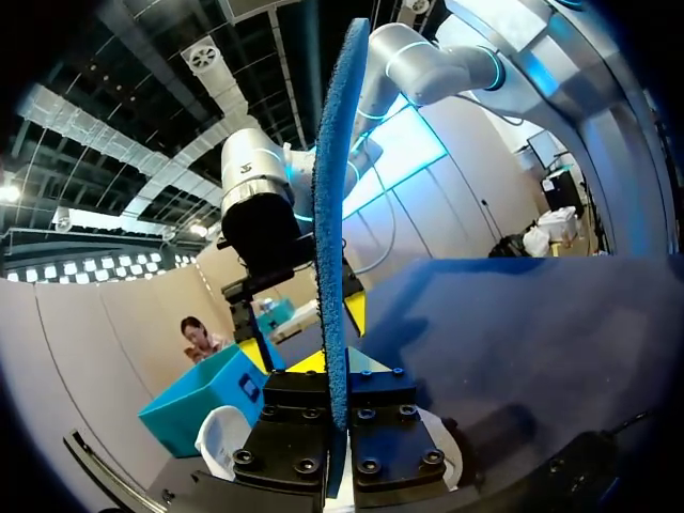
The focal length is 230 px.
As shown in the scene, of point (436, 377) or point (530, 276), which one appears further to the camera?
point (530, 276)

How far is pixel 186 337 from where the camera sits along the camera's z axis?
1308 mm

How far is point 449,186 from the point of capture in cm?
206.7

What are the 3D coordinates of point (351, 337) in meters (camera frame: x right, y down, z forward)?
(0.030, 0.204, 0.588)

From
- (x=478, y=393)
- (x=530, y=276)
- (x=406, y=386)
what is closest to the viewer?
(x=406, y=386)

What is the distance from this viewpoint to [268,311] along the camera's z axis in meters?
1.757

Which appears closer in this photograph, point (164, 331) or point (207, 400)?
point (207, 400)

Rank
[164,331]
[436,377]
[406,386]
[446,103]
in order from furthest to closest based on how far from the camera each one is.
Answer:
[446,103], [164,331], [436,377], [406,386]

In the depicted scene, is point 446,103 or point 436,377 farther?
point 446,103

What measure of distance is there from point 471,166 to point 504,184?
475mm

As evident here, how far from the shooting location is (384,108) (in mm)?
454

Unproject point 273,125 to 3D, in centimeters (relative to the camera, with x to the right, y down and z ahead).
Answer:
(-185.8, -378.8, 526.9)

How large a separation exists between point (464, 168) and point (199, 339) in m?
2.918

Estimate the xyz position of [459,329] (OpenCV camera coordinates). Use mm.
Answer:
(200, 114, 330)

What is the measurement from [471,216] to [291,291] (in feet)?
6.747

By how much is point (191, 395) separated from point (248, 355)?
0.831 feet

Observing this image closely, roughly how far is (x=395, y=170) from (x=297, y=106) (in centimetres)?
516.6

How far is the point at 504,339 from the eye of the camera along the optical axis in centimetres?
23.3

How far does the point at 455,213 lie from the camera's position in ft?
6.743

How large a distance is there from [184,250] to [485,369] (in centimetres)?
860.3

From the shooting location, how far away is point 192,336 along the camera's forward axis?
1315mm

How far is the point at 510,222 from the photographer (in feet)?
6.574

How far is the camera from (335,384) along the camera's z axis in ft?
0.221
